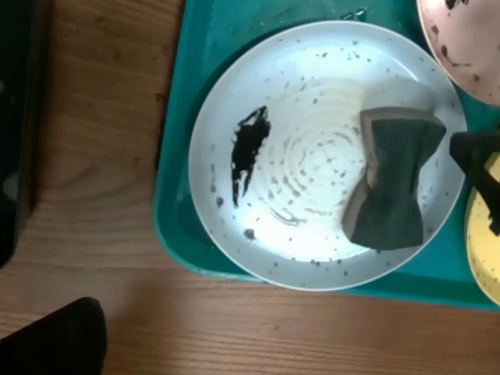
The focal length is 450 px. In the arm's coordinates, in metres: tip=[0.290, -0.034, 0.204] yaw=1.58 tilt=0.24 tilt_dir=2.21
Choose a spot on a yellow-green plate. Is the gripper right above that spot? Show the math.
Yellow-green plate: at (493, 253)
Going straight down, the gripper lands at: (252, 119)
Offset right in the image ≈ 0.191 m
Offset up in the image ≈ -0.118 m
Image right, in the arm's axes = (cos(yaw), sin(yaw)) = (cos(1.58), sin(1.58)) = (-0.009, 1.000)
Image up, in the arm's axes = (-sin(yaw), cos(yaw)) = (-1.000, -0.009)
Move = offset right × image right + offset up × image up = 0.191 × (-0.009, 1.000) + (-0.118) × (-1.000, -0.009) = (0.116, 0.192) m
Goal = tip + move = (0.290, -0.034) + (0.116, 0.192) = (0.406, 0.158) m
Length of the move = √(0.116² + 0.192²) = 0.224 m
Lined up (within 0.02 m)? 0.224 ≥ 0.02, so no
